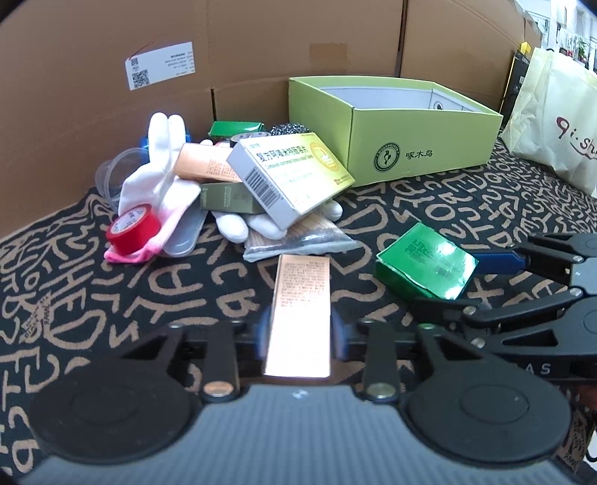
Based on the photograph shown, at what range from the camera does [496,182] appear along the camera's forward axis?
1.034 feet

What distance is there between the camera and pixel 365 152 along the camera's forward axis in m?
0.257

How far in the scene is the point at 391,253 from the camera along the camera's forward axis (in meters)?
0.181

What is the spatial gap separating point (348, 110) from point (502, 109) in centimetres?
79.5

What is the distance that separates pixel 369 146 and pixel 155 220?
204 mm

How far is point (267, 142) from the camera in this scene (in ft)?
0.630

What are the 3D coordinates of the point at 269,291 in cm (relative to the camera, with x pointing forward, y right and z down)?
(18.0, -2.0, 3.2)

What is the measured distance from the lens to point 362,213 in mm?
247

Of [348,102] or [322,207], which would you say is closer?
[322,207]

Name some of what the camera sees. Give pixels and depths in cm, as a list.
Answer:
- slim copper-coloured box [300, 299]: 14.0 cm

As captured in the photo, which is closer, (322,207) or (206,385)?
(206,385)

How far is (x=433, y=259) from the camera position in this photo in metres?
0.176

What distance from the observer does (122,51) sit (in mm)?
199

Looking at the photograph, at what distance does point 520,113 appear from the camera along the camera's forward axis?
40.5cm

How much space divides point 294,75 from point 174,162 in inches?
8.35

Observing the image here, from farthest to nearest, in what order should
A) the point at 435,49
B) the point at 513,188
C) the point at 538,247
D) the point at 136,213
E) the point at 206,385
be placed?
the point at 435,49 > the point at 513,188 > the point at 136,213 > the point at 538,247 > the point at 206,385

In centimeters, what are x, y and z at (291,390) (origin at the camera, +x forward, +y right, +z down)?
(6.1, -0.2, 3.6)

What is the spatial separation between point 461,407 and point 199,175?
0.780ft
